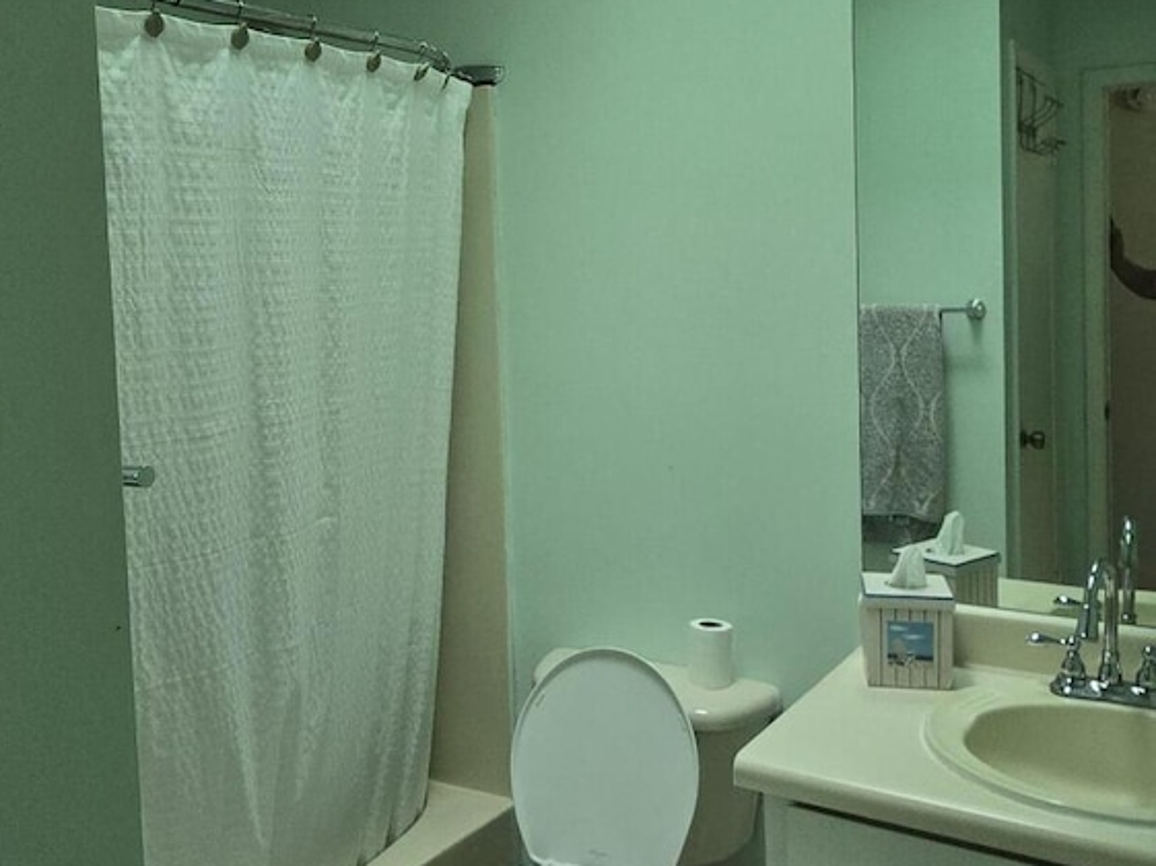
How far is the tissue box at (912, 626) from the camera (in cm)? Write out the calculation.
Edges: (930, 576), (929, 690)
True size ≈ 18.4 cm
Size in pixels = sqrt((930 - 929)^2 + (690 - 576)^2) = 114 px
Focal length ≈ 1150 px
Depth = focal length * true size / size in pixels = 1150 * 18.4 / 114 = 185.6 cm
